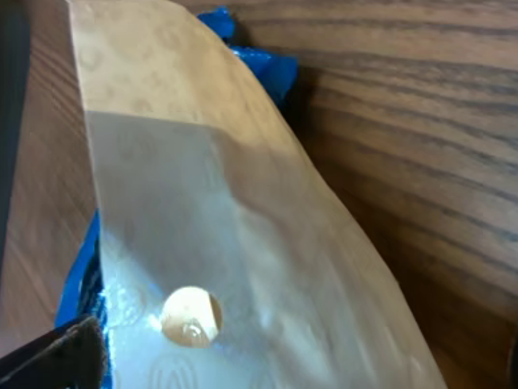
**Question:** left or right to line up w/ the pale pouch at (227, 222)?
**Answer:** Easy: left.

